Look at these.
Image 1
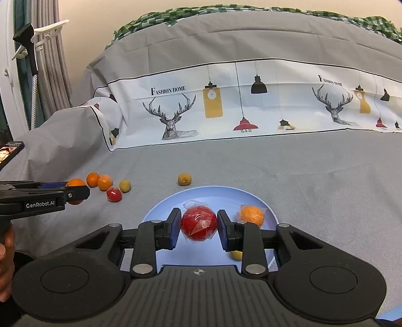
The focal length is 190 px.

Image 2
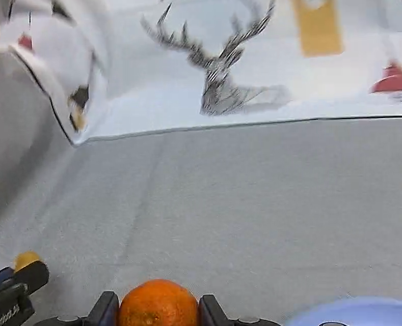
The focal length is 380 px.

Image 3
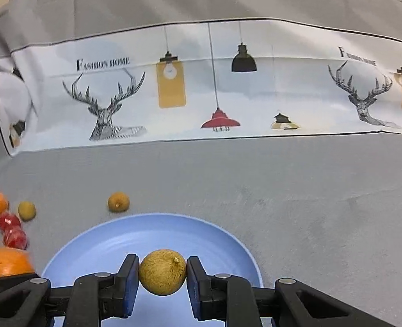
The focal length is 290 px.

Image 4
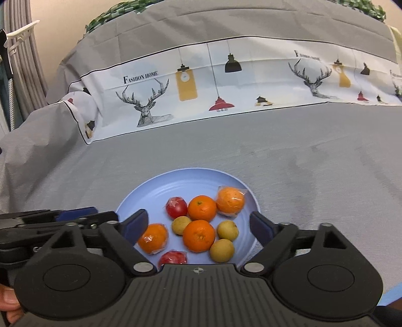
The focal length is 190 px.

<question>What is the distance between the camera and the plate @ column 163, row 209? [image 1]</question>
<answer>30.8 cm</answer>
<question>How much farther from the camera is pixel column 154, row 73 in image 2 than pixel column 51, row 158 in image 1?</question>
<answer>22.7 cm</answer>
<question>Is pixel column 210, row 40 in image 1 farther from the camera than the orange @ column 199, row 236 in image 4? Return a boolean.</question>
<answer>True</answer>
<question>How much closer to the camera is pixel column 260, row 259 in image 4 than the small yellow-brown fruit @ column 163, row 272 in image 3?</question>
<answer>6.2 cm</answer>
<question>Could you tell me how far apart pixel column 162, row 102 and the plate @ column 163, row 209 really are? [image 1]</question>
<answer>47.5 cm</answer>
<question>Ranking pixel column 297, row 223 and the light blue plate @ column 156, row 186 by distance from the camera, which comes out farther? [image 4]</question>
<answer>The light blue plate @ column 156, row 186</answer>
